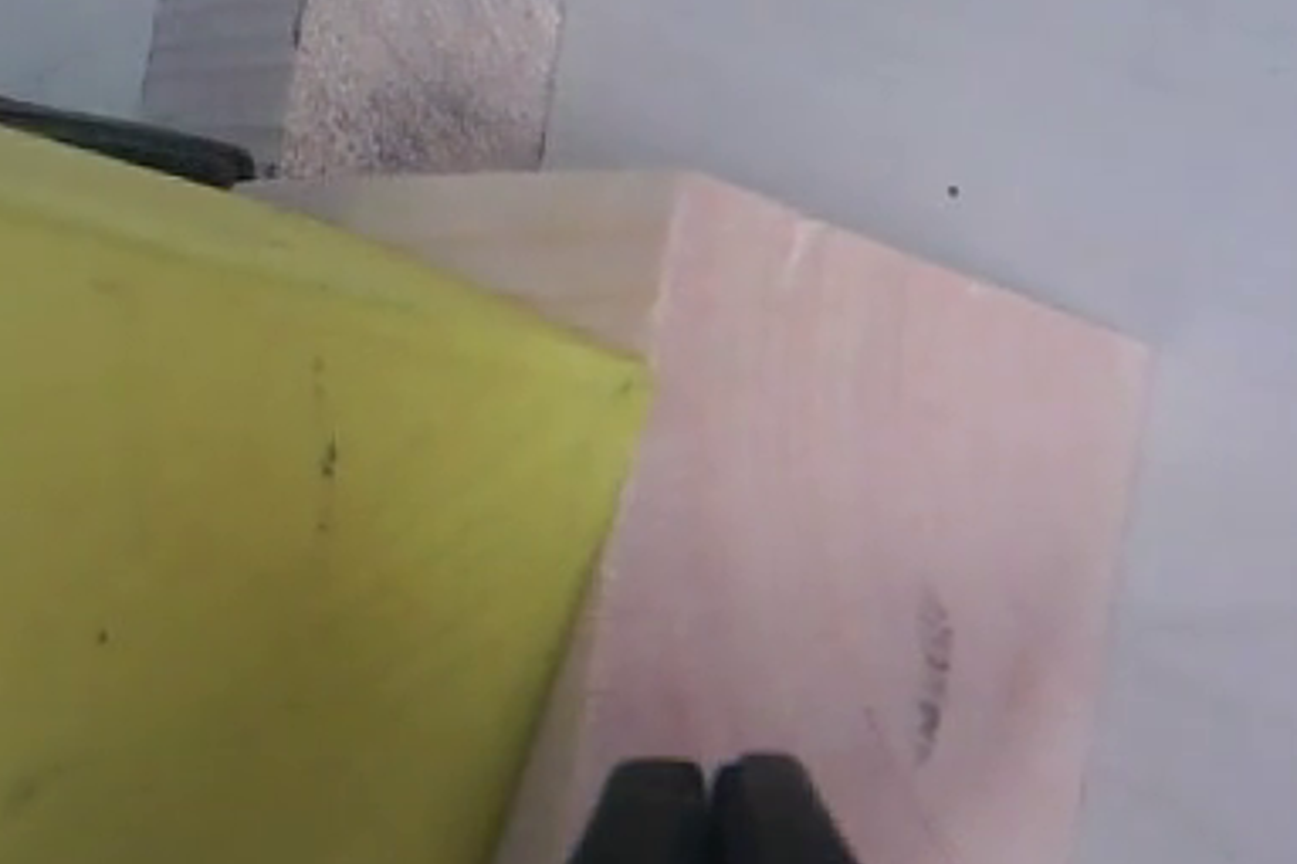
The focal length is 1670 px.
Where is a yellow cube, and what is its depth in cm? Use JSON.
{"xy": [82, 587], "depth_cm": 11.7}
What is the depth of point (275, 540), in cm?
12.6
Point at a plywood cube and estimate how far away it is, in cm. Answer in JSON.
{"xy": [350, 45], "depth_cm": 26.2}
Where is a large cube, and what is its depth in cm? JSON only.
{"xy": [882, 523], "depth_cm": 16.3}
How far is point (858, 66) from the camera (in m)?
0.240
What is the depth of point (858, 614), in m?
0.162
